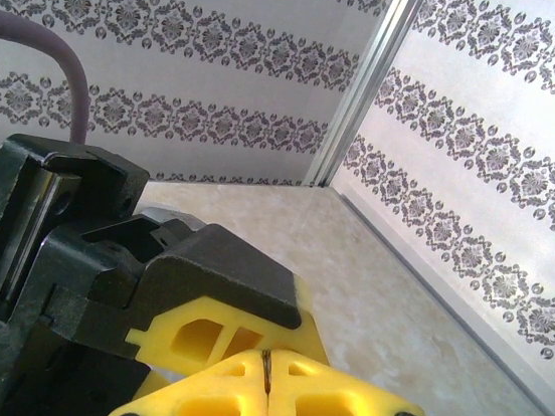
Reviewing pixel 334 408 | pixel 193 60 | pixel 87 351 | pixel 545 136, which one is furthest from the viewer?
pixel 193 60

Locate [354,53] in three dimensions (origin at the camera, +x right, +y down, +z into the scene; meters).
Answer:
(0.134, -0.270, 0.707)

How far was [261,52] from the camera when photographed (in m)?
0.628

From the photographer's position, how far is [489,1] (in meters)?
0.582

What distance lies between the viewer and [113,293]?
0.078m

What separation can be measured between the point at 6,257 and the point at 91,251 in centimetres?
2.2

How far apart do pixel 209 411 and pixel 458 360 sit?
520 mm

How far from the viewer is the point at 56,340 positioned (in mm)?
94

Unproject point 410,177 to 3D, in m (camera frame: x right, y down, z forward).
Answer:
(0.226, -0.051, 0.682)

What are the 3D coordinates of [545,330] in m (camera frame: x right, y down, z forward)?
(0.343, 0.157, 0.510)

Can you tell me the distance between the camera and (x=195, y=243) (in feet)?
0.314

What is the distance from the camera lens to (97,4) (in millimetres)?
484

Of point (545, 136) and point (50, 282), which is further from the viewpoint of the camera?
point (545, 136)

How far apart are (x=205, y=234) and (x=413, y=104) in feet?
2.127

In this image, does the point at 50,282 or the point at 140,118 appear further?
the point at 140,118

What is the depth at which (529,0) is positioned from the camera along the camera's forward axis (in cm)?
54.1

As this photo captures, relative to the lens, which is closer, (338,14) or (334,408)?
(334,408)

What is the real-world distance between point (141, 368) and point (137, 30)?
0.506 meters

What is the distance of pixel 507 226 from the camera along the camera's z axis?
554mm

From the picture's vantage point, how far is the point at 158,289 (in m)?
0.081

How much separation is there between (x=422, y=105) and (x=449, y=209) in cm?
17.9

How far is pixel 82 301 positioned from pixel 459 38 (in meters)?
0.683

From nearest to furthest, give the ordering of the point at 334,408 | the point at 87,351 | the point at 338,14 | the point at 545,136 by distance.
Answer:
the point at 334,408 → the point at 87,351 → the point at 545,136 → the point at 338,14
